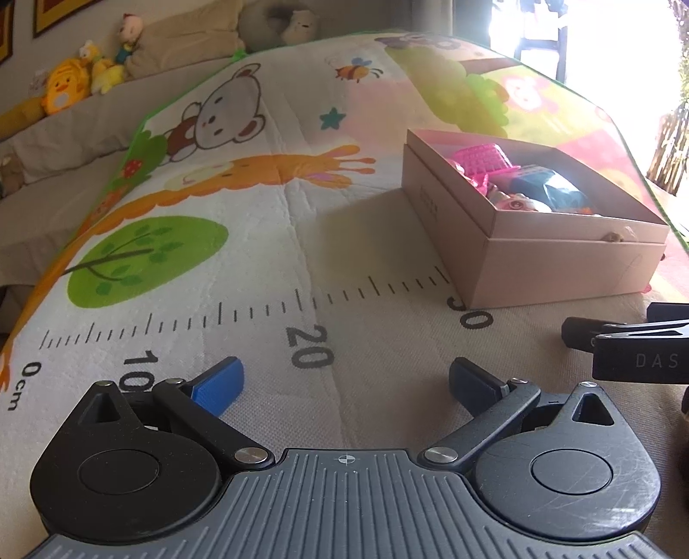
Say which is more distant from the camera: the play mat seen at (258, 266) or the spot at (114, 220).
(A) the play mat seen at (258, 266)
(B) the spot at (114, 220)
B
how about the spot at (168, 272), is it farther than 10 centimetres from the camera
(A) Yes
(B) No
A
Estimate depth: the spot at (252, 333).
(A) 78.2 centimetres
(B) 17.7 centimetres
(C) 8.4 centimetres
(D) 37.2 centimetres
B
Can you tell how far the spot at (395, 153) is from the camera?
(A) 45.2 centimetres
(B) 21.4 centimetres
A
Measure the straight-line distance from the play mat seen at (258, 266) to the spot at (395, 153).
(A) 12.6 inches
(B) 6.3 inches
A
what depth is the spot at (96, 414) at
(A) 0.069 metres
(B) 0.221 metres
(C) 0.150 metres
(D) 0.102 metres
A
